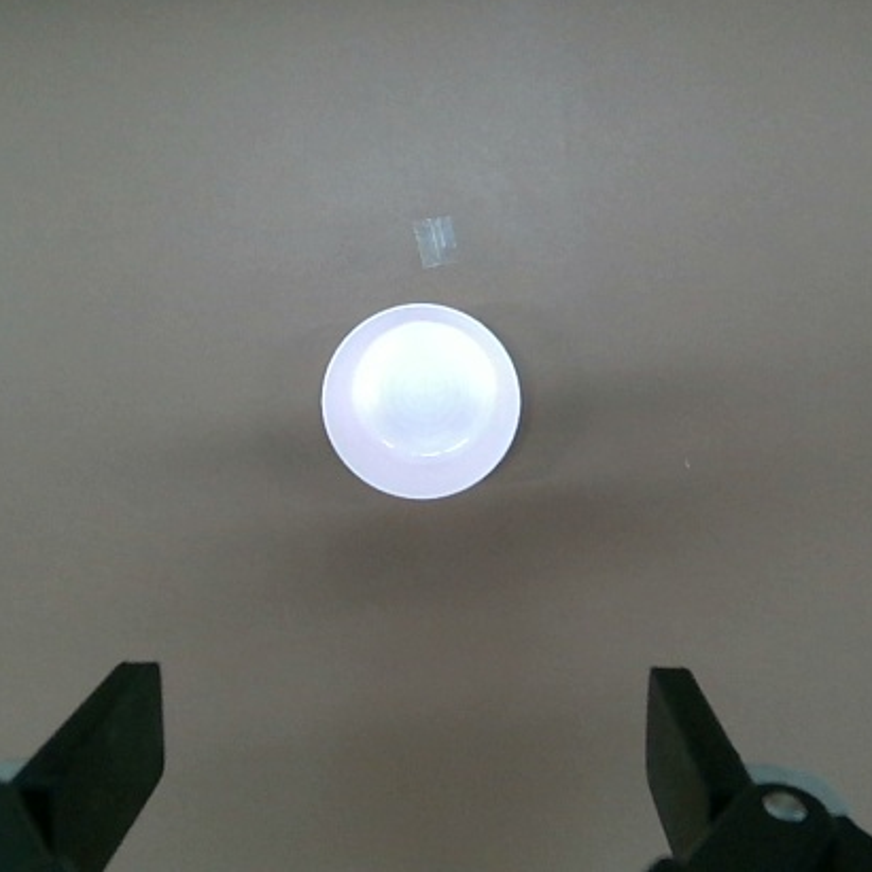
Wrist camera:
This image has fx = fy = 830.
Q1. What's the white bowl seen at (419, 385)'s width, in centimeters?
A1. About 12.4 centimeters.

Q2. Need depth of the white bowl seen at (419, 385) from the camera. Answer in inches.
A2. About 21.2 inches.

